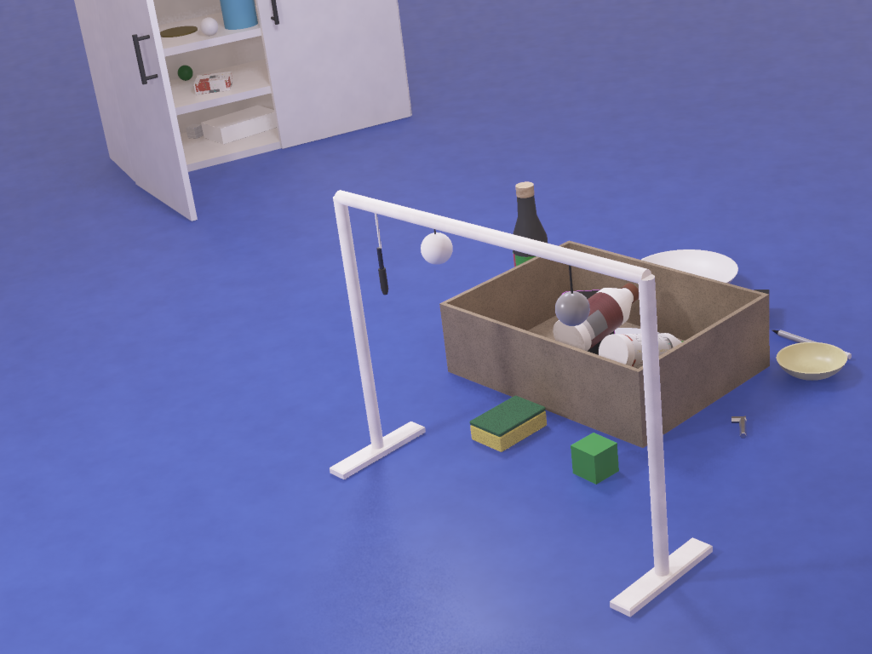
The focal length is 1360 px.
Depth of the cube seen at (594,458) from the viewer?
6.0 feet
distance camera the hex key seen at (742,425)
6.3 feet
Report the depth value at pixel (631,370).
6.1 feet
